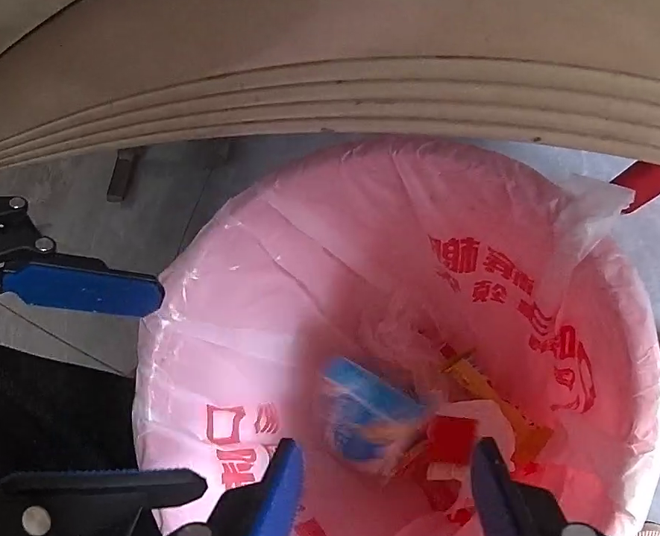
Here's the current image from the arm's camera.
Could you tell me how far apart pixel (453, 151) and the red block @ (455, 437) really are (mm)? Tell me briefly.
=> distance from pixel (453, 151) to the red block @ (455, 437) is roughly 235 mm
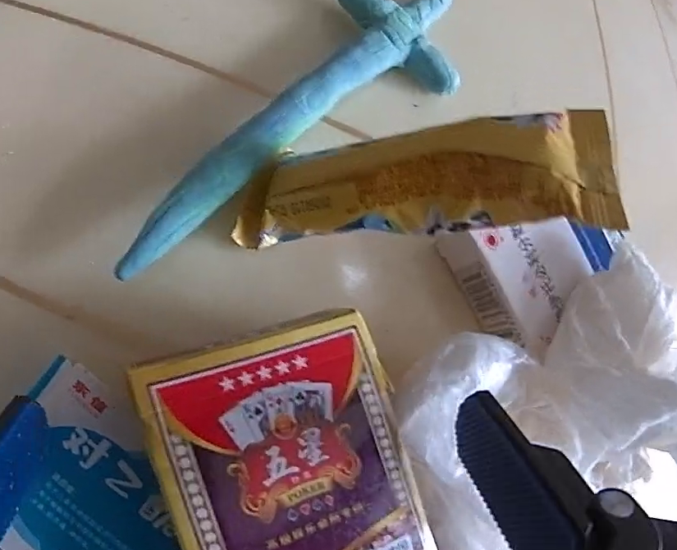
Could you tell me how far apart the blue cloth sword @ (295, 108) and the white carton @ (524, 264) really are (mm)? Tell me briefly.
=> distance from the blue cloth sword @ (295, 108) to the white carton @ (524, 264) is roughly 97 mm
